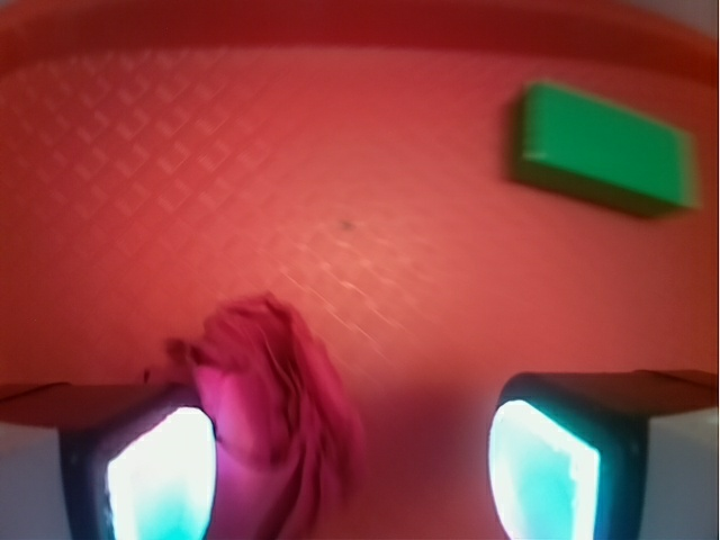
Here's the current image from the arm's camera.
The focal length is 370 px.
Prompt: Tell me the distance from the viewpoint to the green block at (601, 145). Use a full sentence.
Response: The green block at (601, 145) is at a depth of 5.0 in.

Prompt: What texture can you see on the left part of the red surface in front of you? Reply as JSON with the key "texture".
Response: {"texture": "raised criss-cross pattern"}

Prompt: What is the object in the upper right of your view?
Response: It is a green rectangular block.

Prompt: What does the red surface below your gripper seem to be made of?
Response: It seems to be made of plastic.

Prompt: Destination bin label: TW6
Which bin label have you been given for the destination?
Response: Bin label TW6

